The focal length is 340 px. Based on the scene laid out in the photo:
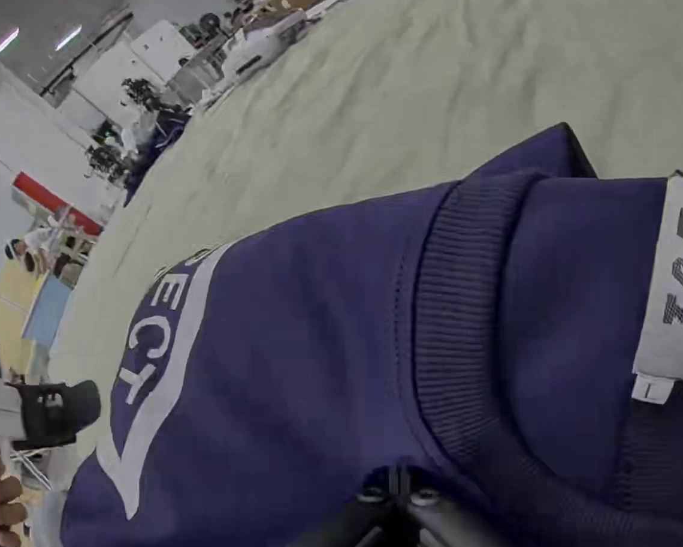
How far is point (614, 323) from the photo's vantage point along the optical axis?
0.066 meters

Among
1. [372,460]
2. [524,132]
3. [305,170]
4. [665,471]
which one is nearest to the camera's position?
[665,471]

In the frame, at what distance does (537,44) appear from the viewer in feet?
0.633

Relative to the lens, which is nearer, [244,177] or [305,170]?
[305,170]

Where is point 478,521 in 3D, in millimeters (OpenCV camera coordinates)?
(30, 56, 59)

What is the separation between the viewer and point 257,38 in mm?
633

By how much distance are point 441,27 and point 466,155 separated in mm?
233

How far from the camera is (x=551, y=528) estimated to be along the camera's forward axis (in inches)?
2.37

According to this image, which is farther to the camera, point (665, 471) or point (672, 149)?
point (672, 149)

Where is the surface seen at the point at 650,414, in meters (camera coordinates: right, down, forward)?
(0.076, 0.033, 0.055)

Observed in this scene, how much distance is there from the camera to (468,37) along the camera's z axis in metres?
0.249

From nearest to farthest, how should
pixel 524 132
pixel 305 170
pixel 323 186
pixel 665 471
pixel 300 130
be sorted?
pixel 665 471 → pixel 524 132 → pixel 323 186 → pixel 305 170 → pixel 300 130

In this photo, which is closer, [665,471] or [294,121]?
[665,471]

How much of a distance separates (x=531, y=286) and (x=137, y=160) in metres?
1.194

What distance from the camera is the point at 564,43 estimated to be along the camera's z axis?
0.178 m

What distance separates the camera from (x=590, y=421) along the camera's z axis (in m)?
0.064

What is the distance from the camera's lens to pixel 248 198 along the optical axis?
0.997ft

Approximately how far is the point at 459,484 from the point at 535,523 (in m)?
0.025

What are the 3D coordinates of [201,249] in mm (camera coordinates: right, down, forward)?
(-135, -25, 315)

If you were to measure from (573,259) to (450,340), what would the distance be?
1.60 inches

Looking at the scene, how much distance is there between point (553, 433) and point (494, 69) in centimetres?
23.6

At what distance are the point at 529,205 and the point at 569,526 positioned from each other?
0.305 feet

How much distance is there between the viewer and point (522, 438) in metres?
0.074
